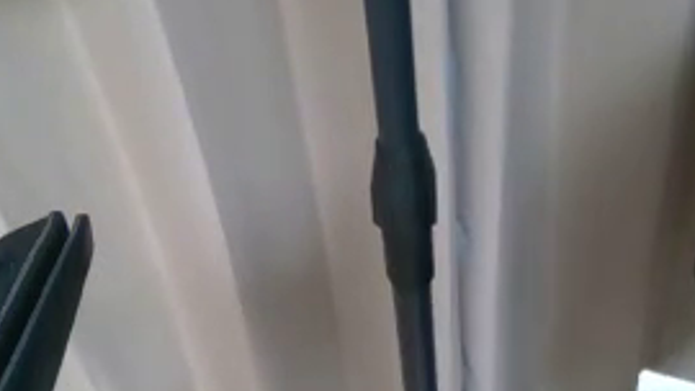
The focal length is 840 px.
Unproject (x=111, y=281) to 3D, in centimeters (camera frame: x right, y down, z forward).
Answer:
(-21.0, 7.7, 73.8)

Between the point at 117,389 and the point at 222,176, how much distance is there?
0.306 meters

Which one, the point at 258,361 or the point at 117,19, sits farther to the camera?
the point at 258,361

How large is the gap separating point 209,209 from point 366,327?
24.5 centimetres

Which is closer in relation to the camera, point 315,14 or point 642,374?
point 315,14

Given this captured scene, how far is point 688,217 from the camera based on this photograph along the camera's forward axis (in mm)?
861

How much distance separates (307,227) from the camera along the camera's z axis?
740mm

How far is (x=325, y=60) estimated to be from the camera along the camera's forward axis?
62.6 centimetres

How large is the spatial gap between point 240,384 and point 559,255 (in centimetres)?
36.2

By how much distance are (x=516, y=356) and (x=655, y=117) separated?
34.9 cm

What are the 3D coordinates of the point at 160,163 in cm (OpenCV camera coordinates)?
(-14.4, -2.4, 64.7)

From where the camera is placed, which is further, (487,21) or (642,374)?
(642,374)

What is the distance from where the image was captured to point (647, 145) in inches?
30.65

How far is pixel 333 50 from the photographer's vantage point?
0.622 metres

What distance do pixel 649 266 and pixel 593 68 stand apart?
0.996 feet

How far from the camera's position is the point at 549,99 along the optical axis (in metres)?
0.710

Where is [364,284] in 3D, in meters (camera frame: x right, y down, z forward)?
(0.015, 0.087, 0.810)

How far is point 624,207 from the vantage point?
0.832 metres

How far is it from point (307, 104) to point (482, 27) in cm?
14.2

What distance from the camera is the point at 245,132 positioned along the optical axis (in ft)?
2.147

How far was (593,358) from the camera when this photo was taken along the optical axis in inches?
40.85
